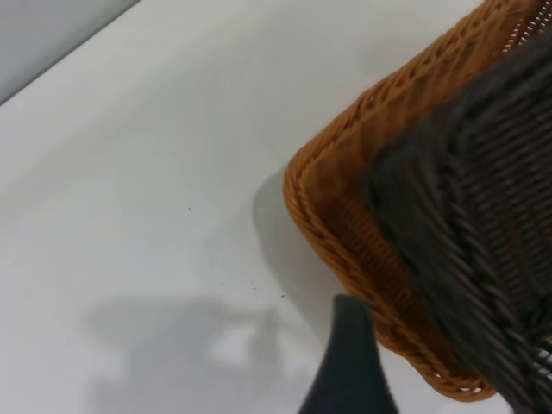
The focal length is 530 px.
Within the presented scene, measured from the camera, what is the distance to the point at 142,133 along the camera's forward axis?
0.429m

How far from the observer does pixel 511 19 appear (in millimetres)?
409

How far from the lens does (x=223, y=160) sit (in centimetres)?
43.4

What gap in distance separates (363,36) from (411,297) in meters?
0.238

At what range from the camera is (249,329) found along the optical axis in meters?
0.407

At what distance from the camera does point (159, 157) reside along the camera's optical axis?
42.7cm

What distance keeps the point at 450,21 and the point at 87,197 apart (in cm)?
35.8

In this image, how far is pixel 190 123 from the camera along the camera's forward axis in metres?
0.437

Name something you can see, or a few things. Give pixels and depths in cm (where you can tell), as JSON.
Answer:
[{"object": "black basket", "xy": [483, 224]}, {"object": "brown basket", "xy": [345, 172], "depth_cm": 40.8}]

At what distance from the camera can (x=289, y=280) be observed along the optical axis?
1.380 ft

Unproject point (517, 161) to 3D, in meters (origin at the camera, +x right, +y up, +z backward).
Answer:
(0.178, 0.039, -0.403)

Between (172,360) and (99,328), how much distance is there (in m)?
0.058

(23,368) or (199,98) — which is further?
(199,98)

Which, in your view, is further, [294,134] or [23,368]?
[294,134]

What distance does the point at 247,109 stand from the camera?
44.8 cm

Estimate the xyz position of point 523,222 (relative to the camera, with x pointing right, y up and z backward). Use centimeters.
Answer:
(17.6, -0.7, -38.9)

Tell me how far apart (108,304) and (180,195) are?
0.324 ft
